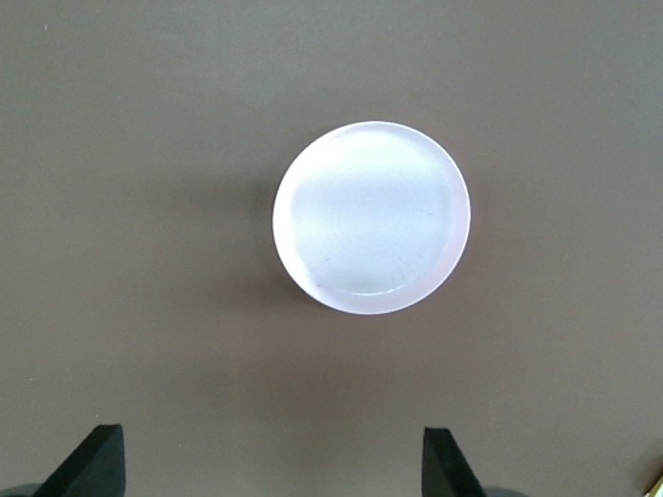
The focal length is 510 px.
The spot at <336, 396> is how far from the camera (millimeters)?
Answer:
547
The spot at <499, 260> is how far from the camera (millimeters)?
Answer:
515
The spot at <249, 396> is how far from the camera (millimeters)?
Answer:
541
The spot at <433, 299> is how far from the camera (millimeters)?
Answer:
522
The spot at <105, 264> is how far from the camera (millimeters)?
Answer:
491
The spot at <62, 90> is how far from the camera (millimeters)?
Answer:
445
